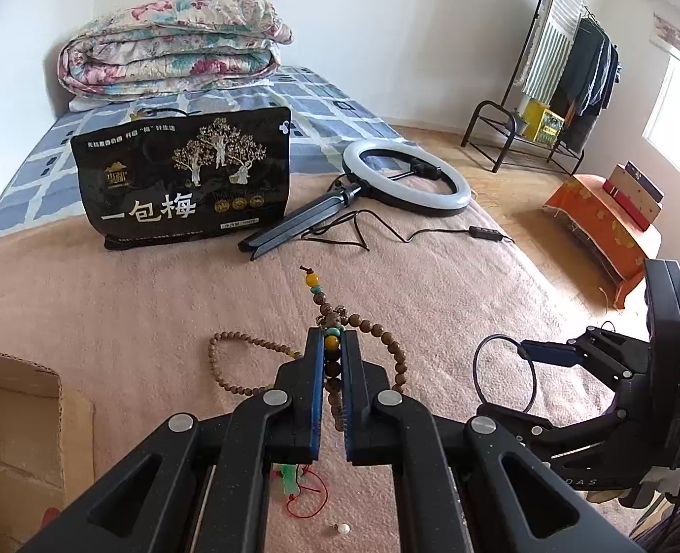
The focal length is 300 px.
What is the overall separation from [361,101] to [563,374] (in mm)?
1643

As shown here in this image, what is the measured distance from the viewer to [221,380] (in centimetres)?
23.5

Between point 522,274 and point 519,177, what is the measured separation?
171.3cm

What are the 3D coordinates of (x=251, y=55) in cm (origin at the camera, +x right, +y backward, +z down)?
(-27.5, -74.4, -69.3)

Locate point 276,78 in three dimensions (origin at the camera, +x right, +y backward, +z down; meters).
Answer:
(-0.240, -0.965, -0.754)

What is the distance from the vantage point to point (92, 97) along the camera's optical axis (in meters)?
0.546

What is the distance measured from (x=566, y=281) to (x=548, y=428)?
48.83 inches

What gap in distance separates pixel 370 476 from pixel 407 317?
0.175 meters

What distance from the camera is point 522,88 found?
1316 millimetres

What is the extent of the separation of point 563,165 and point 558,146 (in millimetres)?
521

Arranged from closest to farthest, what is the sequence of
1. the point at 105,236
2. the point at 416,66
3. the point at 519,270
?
the point at 105,236
the point at 519,270
the point at 416,66

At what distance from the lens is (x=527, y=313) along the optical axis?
37.1 centimetres

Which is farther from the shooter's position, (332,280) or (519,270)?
(519,270)

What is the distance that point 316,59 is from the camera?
1219 millimetres

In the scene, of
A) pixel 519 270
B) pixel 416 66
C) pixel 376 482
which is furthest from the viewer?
pixel 416 66

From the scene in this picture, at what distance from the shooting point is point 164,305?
0.877 ft

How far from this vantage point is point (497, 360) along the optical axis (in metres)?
0.309

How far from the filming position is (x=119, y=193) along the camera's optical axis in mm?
245

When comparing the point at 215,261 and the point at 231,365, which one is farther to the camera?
the point at 215,261

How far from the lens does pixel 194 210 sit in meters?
0.294

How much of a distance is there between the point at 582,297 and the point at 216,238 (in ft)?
4.481

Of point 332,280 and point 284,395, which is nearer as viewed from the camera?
point 284,395

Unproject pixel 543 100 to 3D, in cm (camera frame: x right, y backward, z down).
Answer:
(139.7, -145.6, -116.0)
